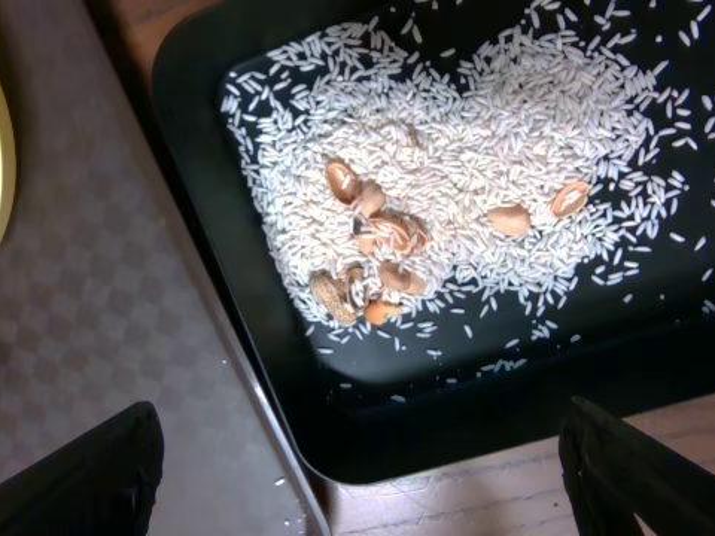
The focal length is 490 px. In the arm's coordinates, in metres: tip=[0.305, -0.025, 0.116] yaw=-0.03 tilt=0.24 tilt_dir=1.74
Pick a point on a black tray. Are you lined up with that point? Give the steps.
Black tray: at (659, 355)
Where the gripper would land: (365, 291)
Offset right in the picture ≈ 0.127 m
Offset up in the picture ≈ -0.024 m
Picture right, in the arm's axes = (cos(yaw), sin(yaw)) = (cos(-0.03), sin(-0.03)) = (1.000, -0.030)
Picture up, in the arm's axes = (-sin(yaw), cos(yaw)) = (0.030, 1.000)
Move = offset right * picture right + offset up * picture up = 0.127 * (1.000, -0.030) + (-0.024) * (0.030, 1.000) = (0.126, -0.028) m
Target = tip + move = (0.305, -0.025) + (0.126, -0.028) = (0.431, -0.053) m
Distance to move = sqrt(0.126^2 + (-0.028)^2) = 0.129 m
Lined up (within 0.02 m)? 0.129 >= 0.02, so no
